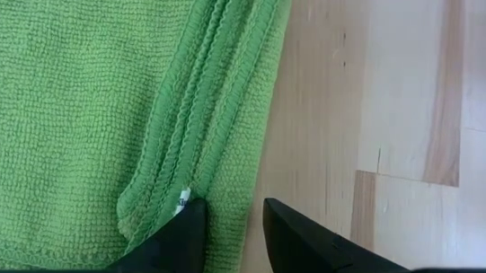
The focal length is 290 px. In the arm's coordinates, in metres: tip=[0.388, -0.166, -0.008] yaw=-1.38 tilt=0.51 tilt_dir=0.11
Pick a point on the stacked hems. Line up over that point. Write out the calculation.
Stacked hems: pixel (171, 189)
Spot straight below the gripper: (231, 212)
Offset right in the image ≈ -0.023 m
Offset up in the image ≈ 0.008 m
Image right, in the arm's axes = (cos(yaw), sin(yaw)) = (cos(-1.38), sin(-1.38)) = (0.190, -0.982)
Image up, in the arm's axes = (-sin(yaw), cos(yaw)) = (0.982, 0.190)
Move = offset right · image right + offset up · image up = -0.023 · (0.190, -0.982) + 0.008 · (0.982, 0.190) = (0.003, 0.024) m
New position = tip + move = (0.388, -0.166) + (0.003, 0.024) = (0.391, -0.142) m
Distance to move = √(0.003² + 0.024²) = 0.024 m
Lined up already (within 0.02 m)? 0.024 ≥ 0.02, so no
